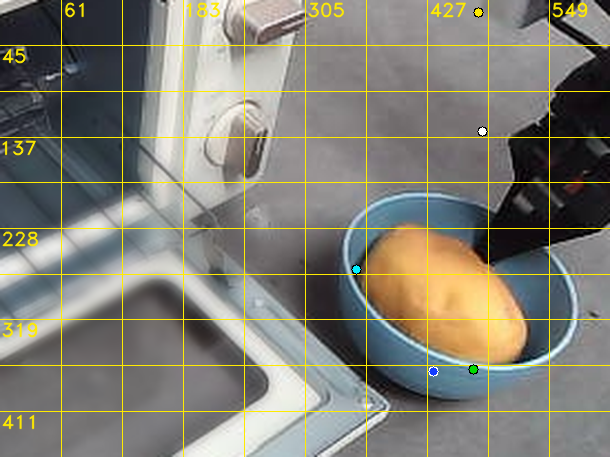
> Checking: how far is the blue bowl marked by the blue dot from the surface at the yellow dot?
0.376 meters.
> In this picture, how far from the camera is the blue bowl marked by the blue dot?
0.494 meters.
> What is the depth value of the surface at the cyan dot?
0.555 meters.
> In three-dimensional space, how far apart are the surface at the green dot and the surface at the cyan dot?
0.098 meters.
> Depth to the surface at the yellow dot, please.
0.787 meters.
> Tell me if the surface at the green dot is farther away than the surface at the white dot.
Nope.
